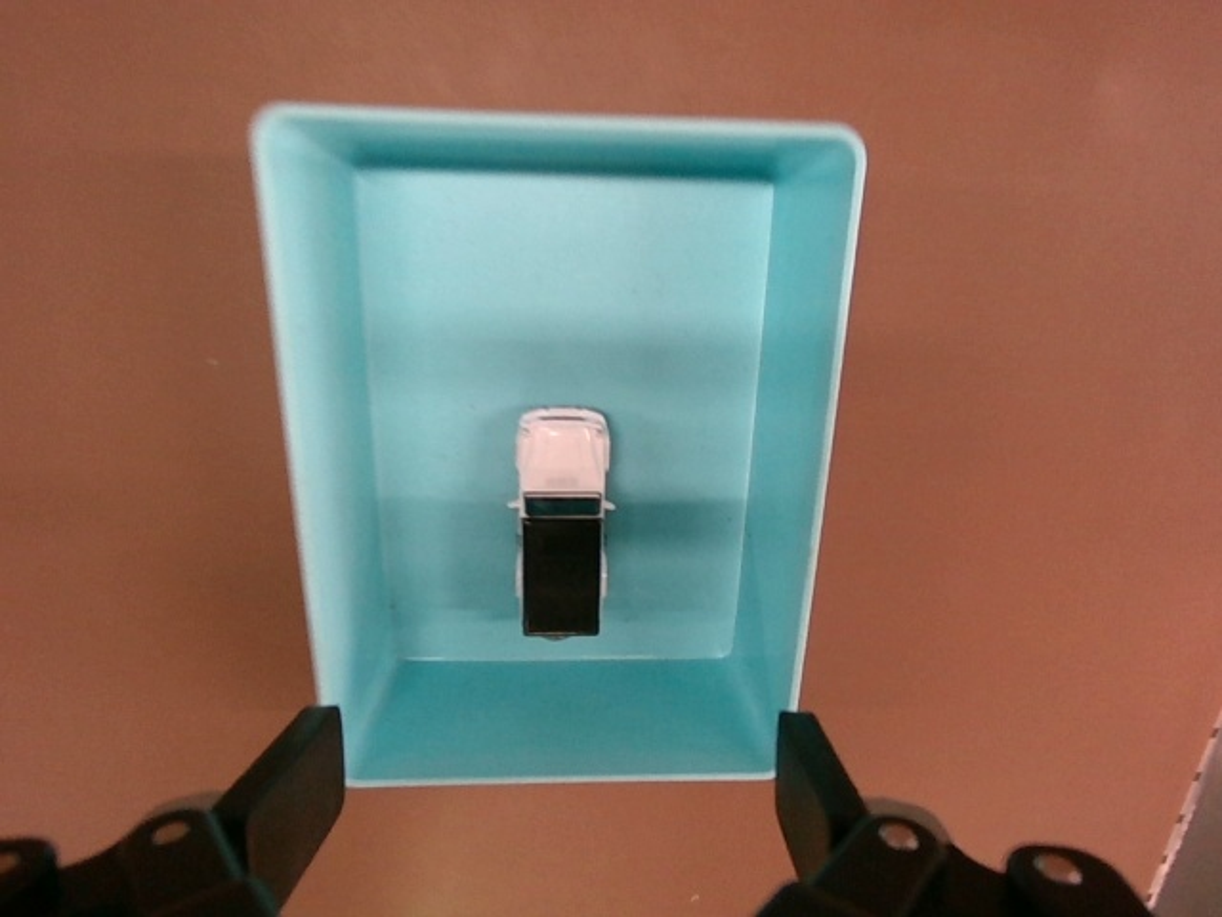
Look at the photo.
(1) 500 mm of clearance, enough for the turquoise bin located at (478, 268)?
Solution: Yes.
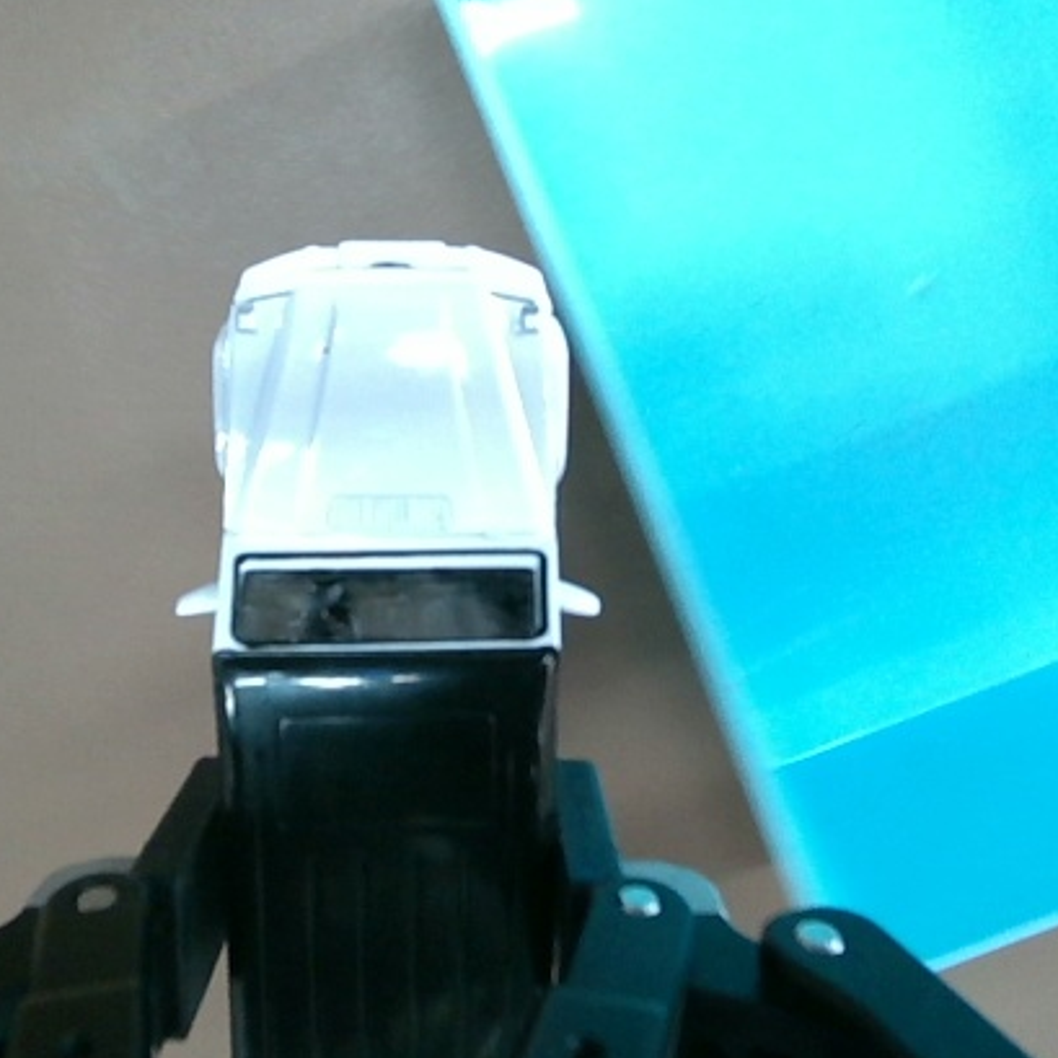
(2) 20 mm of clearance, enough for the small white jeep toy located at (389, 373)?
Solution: No.
